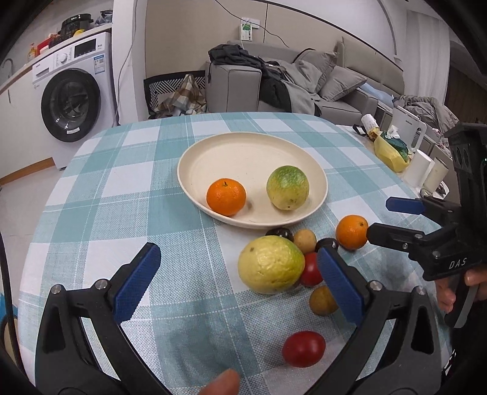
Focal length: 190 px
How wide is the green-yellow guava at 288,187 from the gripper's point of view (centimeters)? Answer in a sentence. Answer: Width-wise, the green-yellow guava at 288,187 comes in at 5.5 cm.
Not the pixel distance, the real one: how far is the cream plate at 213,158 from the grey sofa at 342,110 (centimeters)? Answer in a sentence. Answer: Going straight from the cream plate at 213,158 to the grey sofa at 342,110 covers 154.8 cm.
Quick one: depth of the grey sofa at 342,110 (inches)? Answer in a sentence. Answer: The camera is separated from the grey sofa at 342,110 by 53.0 in.
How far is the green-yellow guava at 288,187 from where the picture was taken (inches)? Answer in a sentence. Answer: The green-yellow guava at 288,187 is at a depth of 8.6 in.
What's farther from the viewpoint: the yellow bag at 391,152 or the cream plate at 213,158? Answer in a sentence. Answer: Depth comparison of the yellow bag at 391,152 and the cream plate at 213,158: the farther is the yellow bag.
